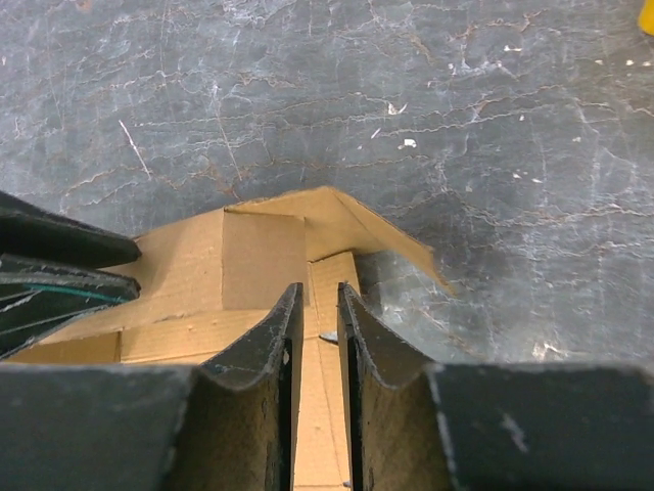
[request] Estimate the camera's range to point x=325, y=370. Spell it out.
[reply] twenty-five centimetres
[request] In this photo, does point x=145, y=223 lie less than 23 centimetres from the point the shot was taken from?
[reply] nope
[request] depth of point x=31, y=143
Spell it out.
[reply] thirty-nine centimetres
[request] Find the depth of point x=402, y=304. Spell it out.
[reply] twenty-four centimetres
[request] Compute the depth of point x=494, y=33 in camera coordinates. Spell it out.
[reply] twenty-three centimetres
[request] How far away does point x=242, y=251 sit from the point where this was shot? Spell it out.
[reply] eighteen centimetres
